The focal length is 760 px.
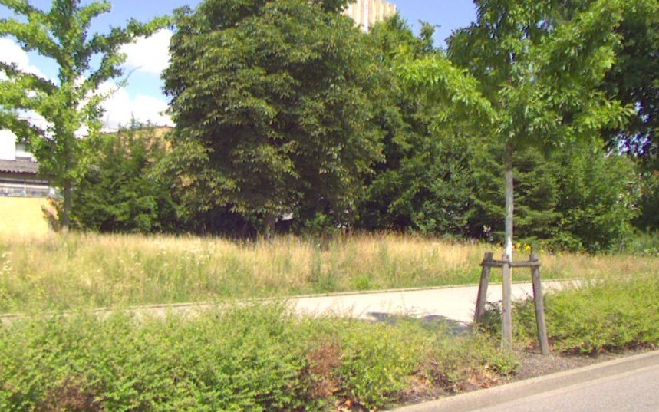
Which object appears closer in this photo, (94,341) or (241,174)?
(94,341)

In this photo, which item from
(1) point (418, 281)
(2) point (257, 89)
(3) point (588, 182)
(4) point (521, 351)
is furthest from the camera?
(3) point (588, 182)

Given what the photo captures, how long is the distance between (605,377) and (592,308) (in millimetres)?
1616

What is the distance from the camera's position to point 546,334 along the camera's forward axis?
9.35 meters

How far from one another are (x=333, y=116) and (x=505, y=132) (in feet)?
39.8

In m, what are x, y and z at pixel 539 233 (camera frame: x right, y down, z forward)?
(8.07, 1.06, 30.54)

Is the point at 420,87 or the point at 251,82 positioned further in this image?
the point at 251,82

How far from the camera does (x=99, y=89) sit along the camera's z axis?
1683 cm

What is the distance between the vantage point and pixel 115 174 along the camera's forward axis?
27.5 meters

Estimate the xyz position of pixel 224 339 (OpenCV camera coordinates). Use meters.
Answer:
(-0.80, 0.97, 5.69)

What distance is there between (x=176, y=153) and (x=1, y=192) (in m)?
8.60

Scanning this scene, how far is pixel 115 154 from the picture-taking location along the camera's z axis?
27909 mm

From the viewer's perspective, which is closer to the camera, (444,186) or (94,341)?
(94,341)

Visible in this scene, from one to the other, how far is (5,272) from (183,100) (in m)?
11.2

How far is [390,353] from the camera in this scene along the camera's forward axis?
676cm

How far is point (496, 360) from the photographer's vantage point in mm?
8143

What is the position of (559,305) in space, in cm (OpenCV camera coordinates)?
(306, 129, 1052)

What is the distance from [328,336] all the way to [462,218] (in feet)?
89.3

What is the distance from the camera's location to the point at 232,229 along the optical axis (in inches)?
1097

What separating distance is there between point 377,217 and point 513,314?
2402cm

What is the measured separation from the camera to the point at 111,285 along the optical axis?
1233 cm

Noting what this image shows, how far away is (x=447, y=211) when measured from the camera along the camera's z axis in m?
33.1

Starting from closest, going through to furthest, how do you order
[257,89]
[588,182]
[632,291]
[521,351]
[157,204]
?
[521,351]
[632,291]
[257,89]
[157,204]
[588,182]
